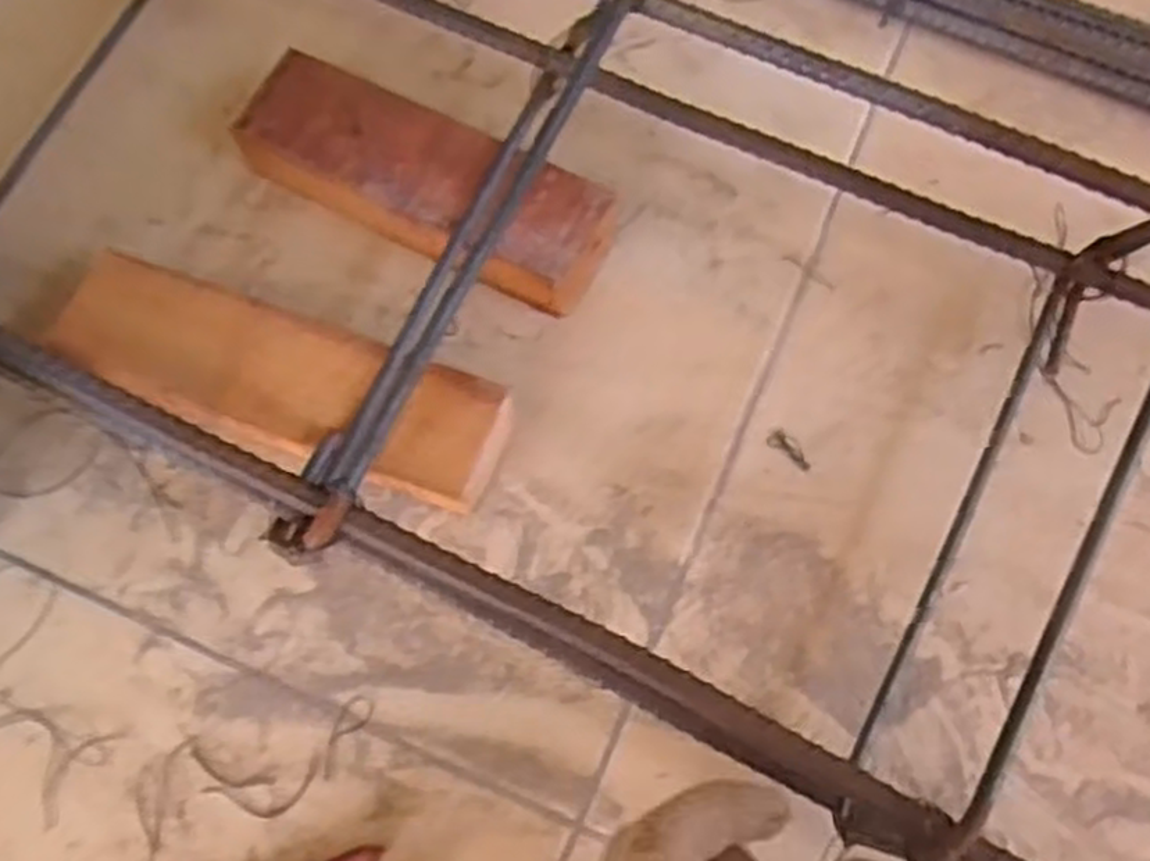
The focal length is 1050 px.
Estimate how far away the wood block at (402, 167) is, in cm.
55.1
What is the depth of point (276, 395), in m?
0.492
